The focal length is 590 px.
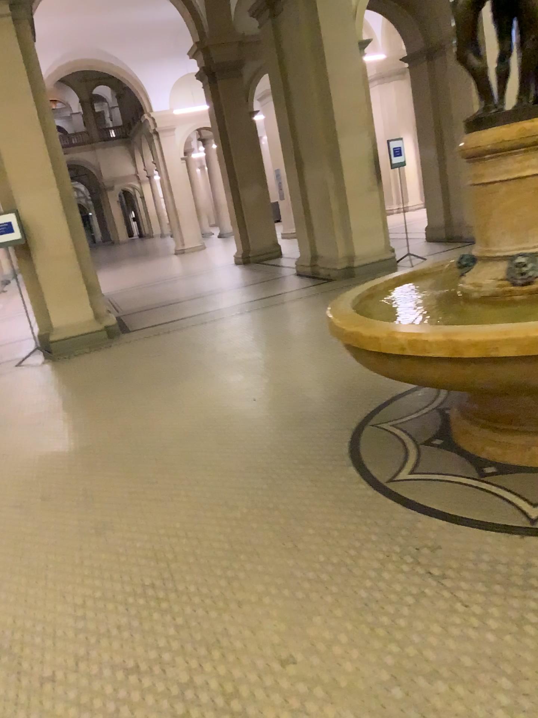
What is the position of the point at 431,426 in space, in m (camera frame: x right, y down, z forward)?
(0.91, 0.42, 3.31)

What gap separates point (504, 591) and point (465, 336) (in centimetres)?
87

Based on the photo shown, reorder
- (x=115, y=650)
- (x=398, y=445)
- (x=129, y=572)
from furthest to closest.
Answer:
1. (x=398, y=445)
2. (x=129, y=572)
3. (x=115, y=650)

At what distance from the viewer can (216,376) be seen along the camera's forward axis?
500cm

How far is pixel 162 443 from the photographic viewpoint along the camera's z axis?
3867 millimetres

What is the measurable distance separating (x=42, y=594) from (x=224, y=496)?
0.94 m

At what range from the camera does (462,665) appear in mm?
1729

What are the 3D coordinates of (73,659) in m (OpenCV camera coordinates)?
(-0.68, 1.07, 2.07)

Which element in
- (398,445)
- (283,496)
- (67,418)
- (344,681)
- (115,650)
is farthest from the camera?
(67,418)

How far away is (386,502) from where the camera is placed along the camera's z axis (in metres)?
2.66

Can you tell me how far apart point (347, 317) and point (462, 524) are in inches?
40.4

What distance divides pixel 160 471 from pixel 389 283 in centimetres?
174

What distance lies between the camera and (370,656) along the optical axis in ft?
5.99

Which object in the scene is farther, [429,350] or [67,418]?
[67,418]

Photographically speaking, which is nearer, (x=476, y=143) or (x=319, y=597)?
(x=319, y=597)

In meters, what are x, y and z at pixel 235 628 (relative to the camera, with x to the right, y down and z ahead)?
(-0.11, 0.96, 2.06)

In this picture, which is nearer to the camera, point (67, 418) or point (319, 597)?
point (319, 597)

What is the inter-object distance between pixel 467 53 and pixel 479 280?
1.00 metres

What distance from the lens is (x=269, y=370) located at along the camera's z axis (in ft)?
16.0

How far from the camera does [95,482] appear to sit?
347 cm

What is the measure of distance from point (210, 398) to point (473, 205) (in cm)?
247

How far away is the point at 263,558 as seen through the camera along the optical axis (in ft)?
7.95

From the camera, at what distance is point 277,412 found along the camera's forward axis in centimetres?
400
